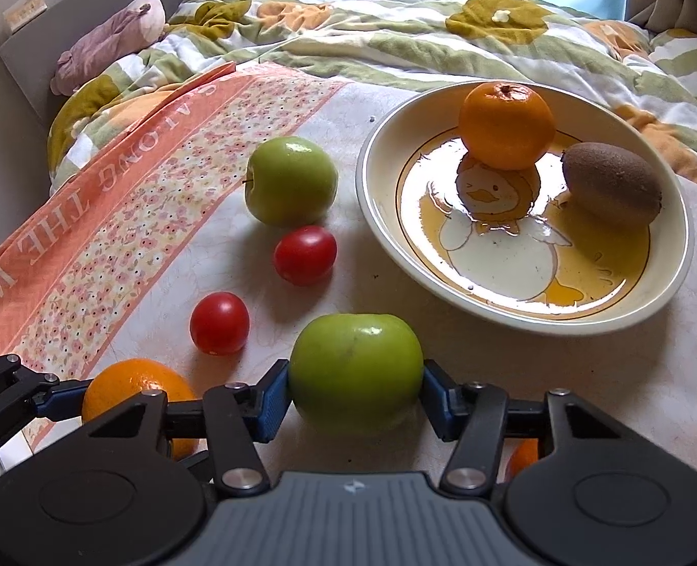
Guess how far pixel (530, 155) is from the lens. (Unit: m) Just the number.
0.194

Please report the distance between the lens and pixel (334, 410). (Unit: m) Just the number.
0.116

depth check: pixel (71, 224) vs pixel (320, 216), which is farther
pixel (71, 224)

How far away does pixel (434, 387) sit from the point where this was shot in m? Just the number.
0.112

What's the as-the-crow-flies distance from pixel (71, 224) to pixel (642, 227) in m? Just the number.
0.433

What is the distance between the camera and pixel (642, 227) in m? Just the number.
0.167

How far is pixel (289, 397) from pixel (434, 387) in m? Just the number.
0.049

